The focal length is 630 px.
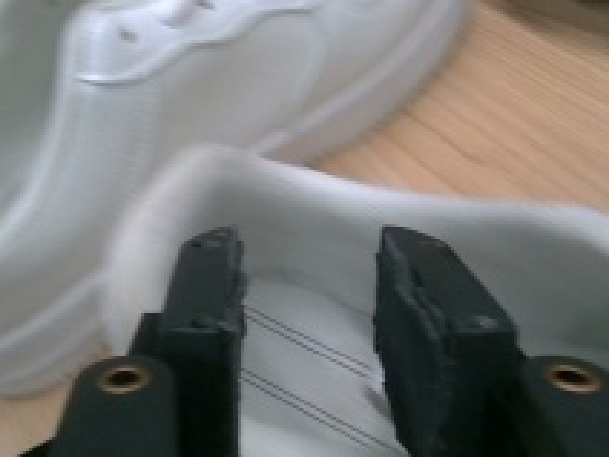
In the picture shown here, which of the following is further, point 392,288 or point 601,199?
point 601,199

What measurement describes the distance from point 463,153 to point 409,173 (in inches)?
0.91

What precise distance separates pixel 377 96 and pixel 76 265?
13.4 centimetres

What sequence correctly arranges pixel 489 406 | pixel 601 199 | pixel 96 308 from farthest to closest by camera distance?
pixel 601 199 → pixel 96 308 → pixel 489 406

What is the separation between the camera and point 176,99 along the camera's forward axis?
0.619ft

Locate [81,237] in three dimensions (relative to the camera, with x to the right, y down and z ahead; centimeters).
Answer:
(-6.8, 0.3, 18.6)

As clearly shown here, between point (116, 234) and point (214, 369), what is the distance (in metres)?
0.133

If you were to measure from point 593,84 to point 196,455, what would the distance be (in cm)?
24.5

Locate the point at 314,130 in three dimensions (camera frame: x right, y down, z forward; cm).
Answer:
(0.3, -3.7, 24.2)

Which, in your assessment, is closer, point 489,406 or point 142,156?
point 489,406

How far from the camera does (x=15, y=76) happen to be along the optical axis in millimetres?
211

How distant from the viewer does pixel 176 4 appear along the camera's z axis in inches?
7.34

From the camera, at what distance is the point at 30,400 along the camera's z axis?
225 millimetres

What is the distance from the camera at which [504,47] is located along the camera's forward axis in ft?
0.928

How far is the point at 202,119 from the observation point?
0.200 m

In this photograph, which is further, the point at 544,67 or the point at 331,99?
the point at 544,67

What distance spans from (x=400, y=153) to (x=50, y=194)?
142 mm

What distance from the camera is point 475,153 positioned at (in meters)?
0.254

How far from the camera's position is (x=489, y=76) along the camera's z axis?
275mm

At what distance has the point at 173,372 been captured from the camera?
0.074 metres

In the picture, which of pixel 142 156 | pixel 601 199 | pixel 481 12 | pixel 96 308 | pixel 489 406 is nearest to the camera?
pixel 489 406

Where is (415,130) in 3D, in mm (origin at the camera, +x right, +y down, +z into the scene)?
(45, -40, 265)

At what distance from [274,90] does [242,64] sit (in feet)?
0.057
